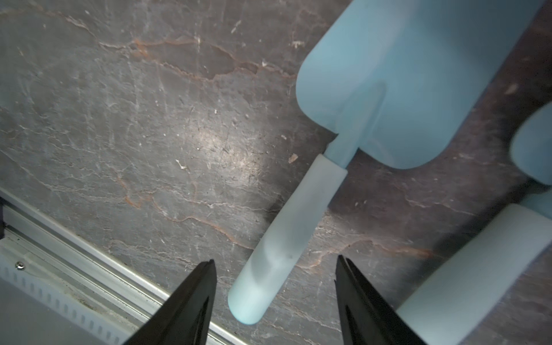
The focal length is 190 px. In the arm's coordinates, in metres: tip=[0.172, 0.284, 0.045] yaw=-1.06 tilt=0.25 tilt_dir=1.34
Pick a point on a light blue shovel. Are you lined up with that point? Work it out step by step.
Light blue shovel: at (403, 75)
Going straight down, the gripper lands at: (276, 264)
Offset right in the image ≈ 0.056 m
Offset up in the image ≈ 0.089 m
Image right, in the arm's axes = (cos(yaw), sin(yaw)) = (cos(-1.06), sin(-1.06)) = (0.489, -0.872)
Image up, in the arm's axes = (-sin(yaw), cos(yaw)) = (0.872, 0.489)
Move = offset right × image right + offset up × image up = 0.056 × (0.489, -0.872) + 0.089 × (0.872, 0.489) = (0.105, -0.005) m
New position = tip + move = (0.172, 0.284) + (0.105, -0.005) = (0.277, 0.279) m
Length of the move = √(0.105² + (-0.005)²) = 0.105 m
Lined up (within 0.02 m)? 0.105 ≥ 0.02, so no
